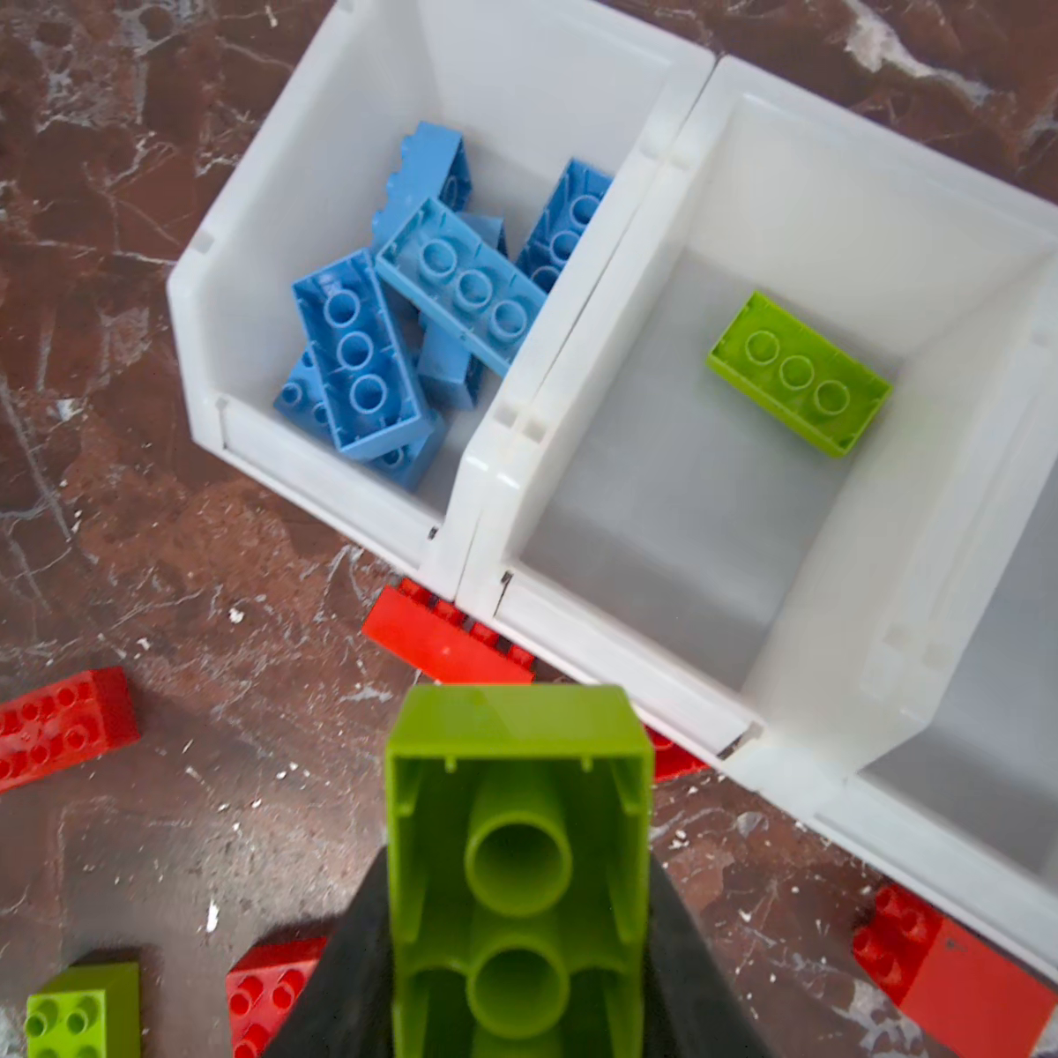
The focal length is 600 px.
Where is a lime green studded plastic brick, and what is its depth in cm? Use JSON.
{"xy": [774, 358], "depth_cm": 23.3}
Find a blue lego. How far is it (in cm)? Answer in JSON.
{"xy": [463, 284], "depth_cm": 21.6}
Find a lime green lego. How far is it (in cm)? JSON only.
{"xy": [81, 1016], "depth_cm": 22.4}
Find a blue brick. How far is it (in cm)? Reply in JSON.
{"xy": [434, 174], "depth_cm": 23.5}
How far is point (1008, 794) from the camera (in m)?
0.22
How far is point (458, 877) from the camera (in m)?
0.08
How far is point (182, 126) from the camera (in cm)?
28.8
